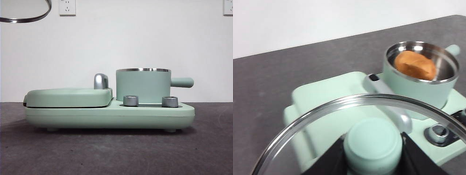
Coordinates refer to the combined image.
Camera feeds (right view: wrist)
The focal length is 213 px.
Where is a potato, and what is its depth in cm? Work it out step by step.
Location: (415, 65)
Edges: (395, 57), (436, 73)
Span in pixels = √((436 − 395)² + (73 − 57)²) = 44 px
Actual span ≈ 9.3 cm
Depth = focal length × actual span ÷ span in pixels = 213 × 9.3 ÷ 44 = 45.0 cm
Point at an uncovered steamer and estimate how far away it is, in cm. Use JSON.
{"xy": [421, 82], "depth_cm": 39.1}
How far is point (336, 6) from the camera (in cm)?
71.1
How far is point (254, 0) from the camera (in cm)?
58.2
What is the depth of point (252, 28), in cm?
62.0
